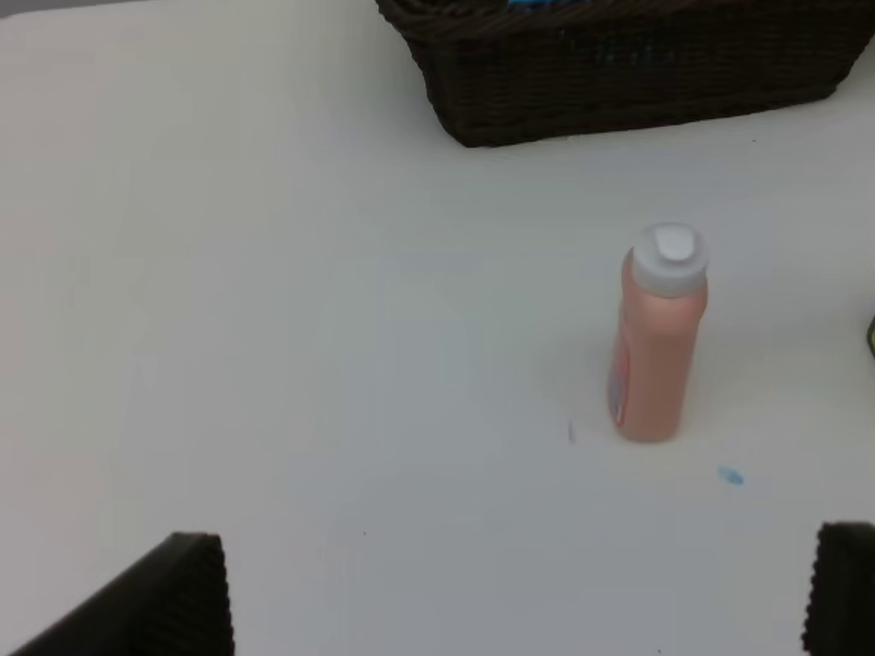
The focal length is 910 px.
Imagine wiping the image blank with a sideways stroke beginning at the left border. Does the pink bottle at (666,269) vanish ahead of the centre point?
no
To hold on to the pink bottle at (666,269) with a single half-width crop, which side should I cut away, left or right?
left
